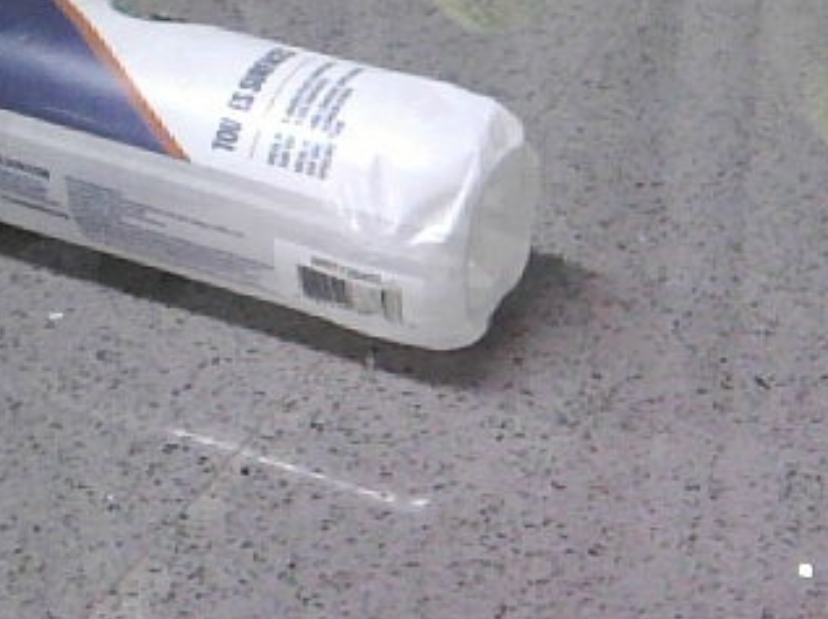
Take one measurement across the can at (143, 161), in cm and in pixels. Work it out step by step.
Real size ≈ 6.7 cm
Opposite edges: (120, 254), (179, 24)
Size in pixels = √((179 - 120)² + (254 - 24)²) = 237 px
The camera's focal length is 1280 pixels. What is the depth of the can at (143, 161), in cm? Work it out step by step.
Distance = focal length × real size / size in pixels = 1280 × 6.7 / 237 = 36.2 cm
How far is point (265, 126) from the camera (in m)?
0.347
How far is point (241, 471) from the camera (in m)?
0.343
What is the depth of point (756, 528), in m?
0.342
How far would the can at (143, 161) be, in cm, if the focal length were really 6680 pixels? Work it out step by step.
Distance = focal length × real size / size in pixels = 6680 × 6.7 / 237 = 188.8 cm
